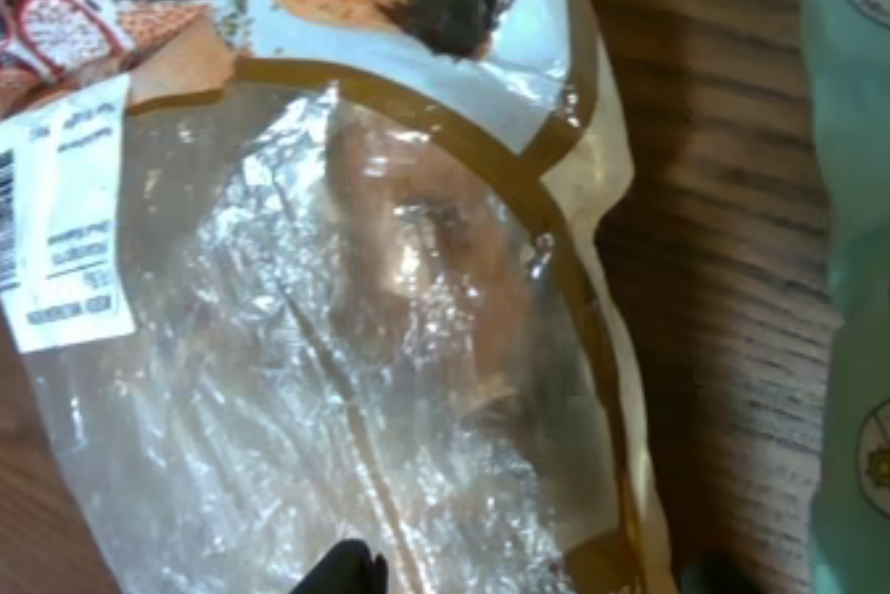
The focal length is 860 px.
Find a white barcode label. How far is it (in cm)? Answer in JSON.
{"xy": [43, 183], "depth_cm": 13.8}
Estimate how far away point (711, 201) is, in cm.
12.3
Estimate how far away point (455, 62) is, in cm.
10.9
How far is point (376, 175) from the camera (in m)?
0.111
